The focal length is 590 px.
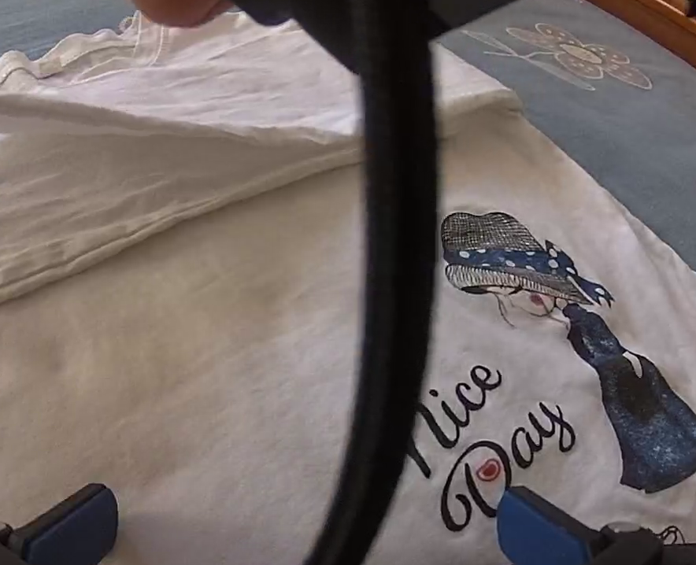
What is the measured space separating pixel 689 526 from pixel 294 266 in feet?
0.597

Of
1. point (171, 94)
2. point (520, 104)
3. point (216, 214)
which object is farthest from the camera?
point (520, 104)

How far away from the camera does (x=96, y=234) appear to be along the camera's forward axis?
0.210 m

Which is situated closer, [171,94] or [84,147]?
[84,147]

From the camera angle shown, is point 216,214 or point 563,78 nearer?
point 216,214

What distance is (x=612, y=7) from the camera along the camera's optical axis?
801 millimetres

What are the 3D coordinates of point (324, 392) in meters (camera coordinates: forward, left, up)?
(0.184, 0.007, -0.035)

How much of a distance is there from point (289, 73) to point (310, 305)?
0.187 meters

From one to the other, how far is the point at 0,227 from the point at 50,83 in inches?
5.19

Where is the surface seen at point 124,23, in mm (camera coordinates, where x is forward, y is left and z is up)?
(384, 160, 197)

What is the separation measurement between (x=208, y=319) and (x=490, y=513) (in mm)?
112

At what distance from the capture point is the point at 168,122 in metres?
0.264

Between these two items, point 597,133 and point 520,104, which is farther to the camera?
point 597,133

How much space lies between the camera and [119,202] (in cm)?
22.6

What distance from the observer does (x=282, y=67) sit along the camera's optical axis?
34.4 cm

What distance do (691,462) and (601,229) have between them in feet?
0.465

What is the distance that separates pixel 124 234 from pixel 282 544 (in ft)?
0.431

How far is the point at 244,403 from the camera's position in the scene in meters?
0.176

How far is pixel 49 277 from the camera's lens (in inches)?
7.59

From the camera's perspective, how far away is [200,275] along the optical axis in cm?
21.0

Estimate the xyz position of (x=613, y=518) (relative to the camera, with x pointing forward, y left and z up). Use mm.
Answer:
(173, -92, -77)

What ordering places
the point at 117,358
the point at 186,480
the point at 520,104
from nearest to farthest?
the point at 186,480
the point at 117,358
the point at 520,104

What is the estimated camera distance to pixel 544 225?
286mm
